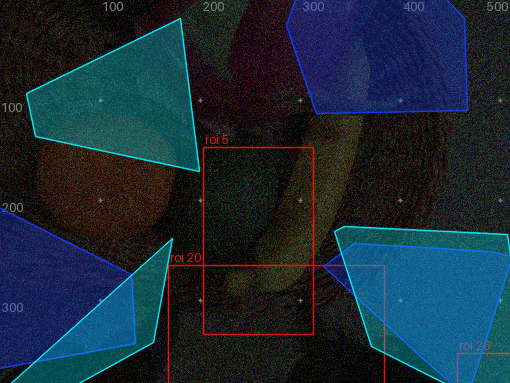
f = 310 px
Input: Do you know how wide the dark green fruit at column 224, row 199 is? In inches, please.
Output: 3.1 in
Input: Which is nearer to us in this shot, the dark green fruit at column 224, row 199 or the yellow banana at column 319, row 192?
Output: the dark green fruit
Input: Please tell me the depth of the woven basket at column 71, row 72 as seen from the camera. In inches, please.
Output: 7.6 in
